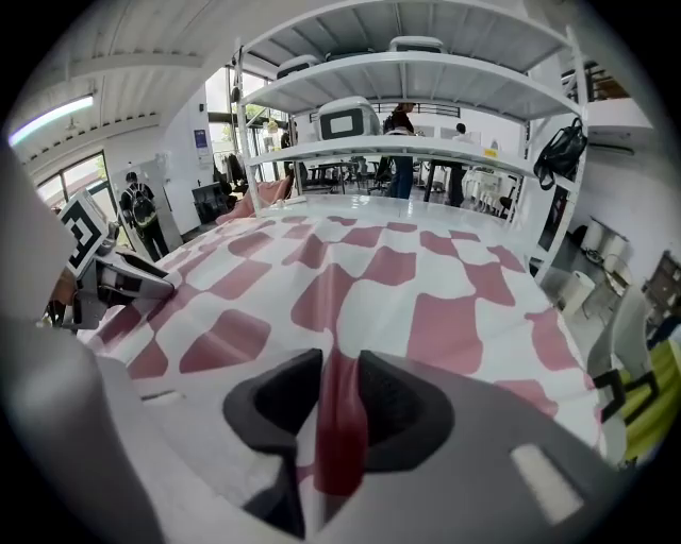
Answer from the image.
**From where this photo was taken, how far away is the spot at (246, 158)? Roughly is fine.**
Roughly 0.9 meters from the viewpoint.

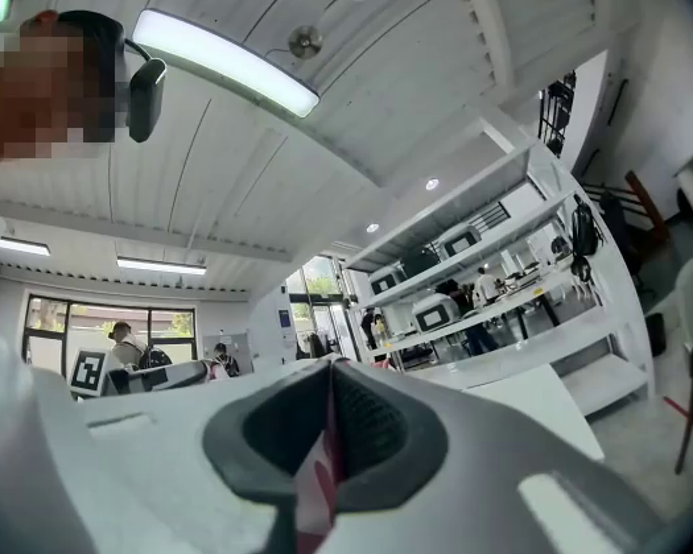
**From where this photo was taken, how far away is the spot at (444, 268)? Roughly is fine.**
Roughly 1.4 meters from the viewpoint.

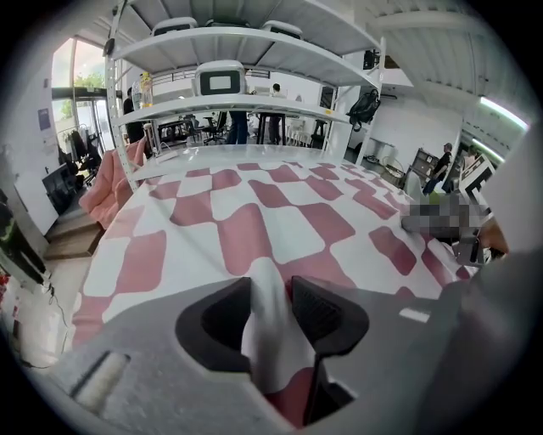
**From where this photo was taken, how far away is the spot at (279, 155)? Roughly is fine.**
Roughly 1.0 meters from the viewpoint.

